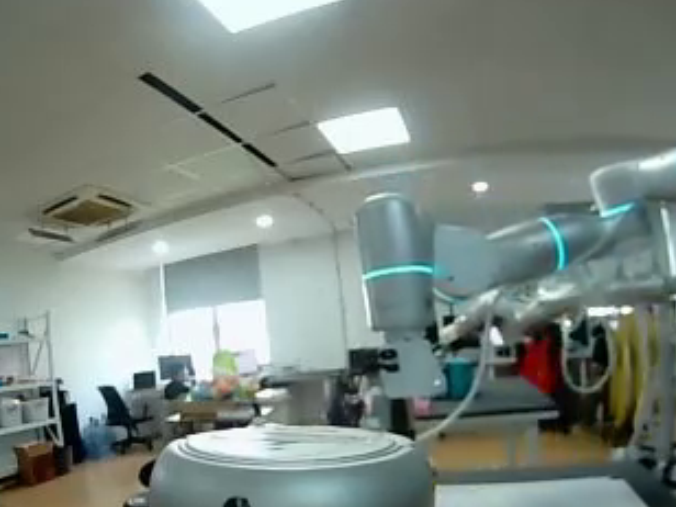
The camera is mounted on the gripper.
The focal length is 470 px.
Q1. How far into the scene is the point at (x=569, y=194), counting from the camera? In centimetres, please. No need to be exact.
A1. About 483 cm

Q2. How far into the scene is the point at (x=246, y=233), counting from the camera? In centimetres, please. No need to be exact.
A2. About 547 cm

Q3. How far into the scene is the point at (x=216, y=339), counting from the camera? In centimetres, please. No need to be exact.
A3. About 562 cm

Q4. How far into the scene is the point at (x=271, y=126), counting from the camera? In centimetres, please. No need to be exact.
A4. About 329 cm

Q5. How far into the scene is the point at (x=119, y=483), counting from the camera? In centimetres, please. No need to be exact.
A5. About 333 cm

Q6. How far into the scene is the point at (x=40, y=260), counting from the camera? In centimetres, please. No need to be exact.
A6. About 478 cm

